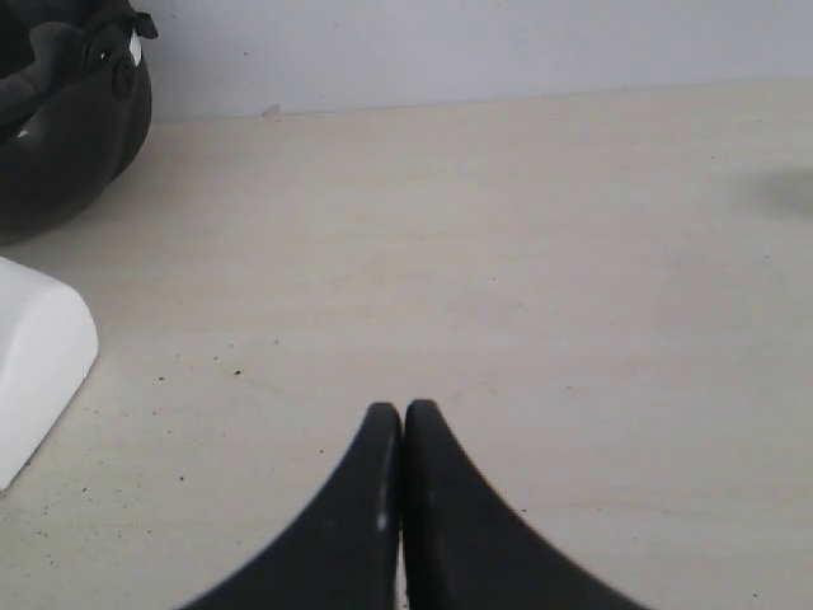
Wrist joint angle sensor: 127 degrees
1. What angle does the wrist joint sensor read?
The wrist joint sensor reads 127 degrees.
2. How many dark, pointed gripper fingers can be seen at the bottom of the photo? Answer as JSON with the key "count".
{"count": 2}
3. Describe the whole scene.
A pale wooden surface with small dark specks fills most of the view, with a plain light wall behind it. A rounded black object and a smooth white object are partly in view on the left. The dark tips of the gripper reach in from the bottom edge.
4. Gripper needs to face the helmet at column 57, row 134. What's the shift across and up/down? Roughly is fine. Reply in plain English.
You'd go 231 mm left and 14 mm up.
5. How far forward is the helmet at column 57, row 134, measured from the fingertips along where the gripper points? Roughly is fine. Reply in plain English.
337 mm more.
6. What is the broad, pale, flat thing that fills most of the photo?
It looks like a light wooden tabletop.
